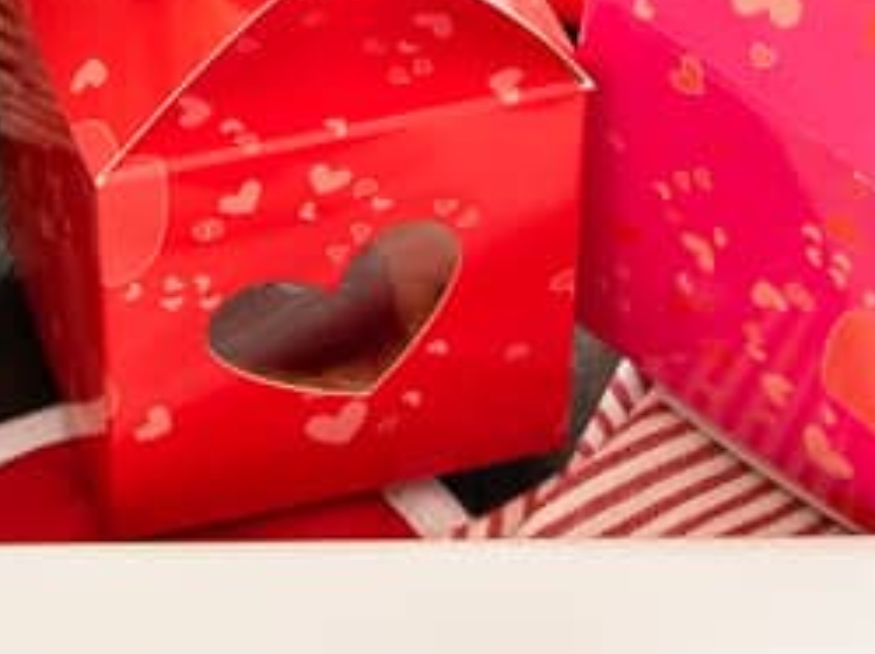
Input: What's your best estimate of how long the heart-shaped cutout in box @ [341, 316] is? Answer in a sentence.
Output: In the real world, the longest dimension of the heart-shaped cutout in box @ [341, 316] is about 1.5 inches.
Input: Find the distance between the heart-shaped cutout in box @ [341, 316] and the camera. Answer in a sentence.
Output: The camera depth at the heart-shaped cutout in box @ [341, 316] is 31.7 inches.
